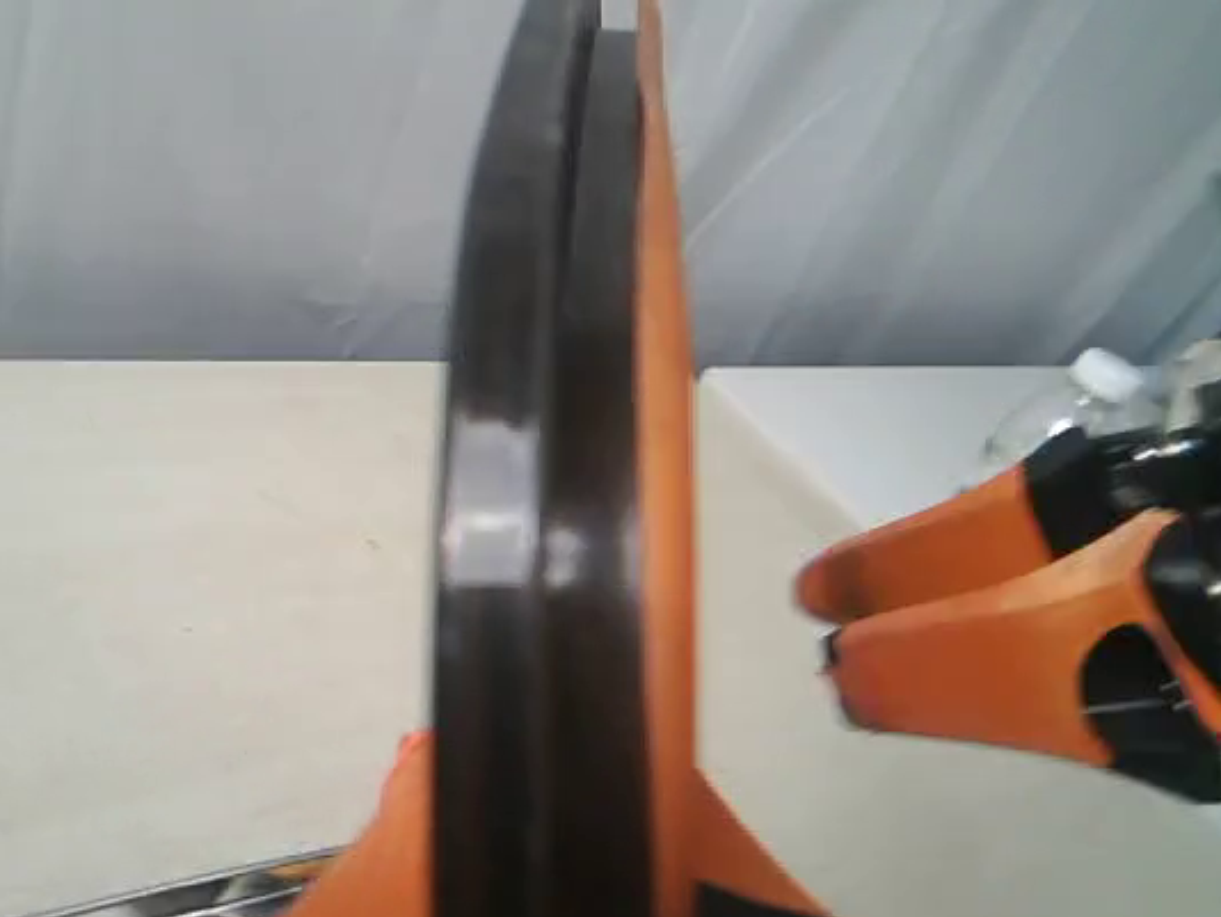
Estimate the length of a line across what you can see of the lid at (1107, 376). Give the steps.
Actual size ~ 5.0 cm
Edges: (1079, 357), (1134, 394)
Size in the image = sqrt((1134 - 1079)**2 + (394 - 357)**2) = 66 px
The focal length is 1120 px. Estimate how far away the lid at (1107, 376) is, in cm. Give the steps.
Distance from the camera = focal length * actual size / size in the image = 1120 * 5.0 / 66 = 84.8 cm
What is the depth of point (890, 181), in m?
1.106
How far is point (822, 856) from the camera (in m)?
0.589
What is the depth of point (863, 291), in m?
1.212
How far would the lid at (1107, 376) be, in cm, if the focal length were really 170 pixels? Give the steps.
Distance from the camera = focal length * actual size / size in the image = 170 * 5.0 / 66 = 12.9 cm
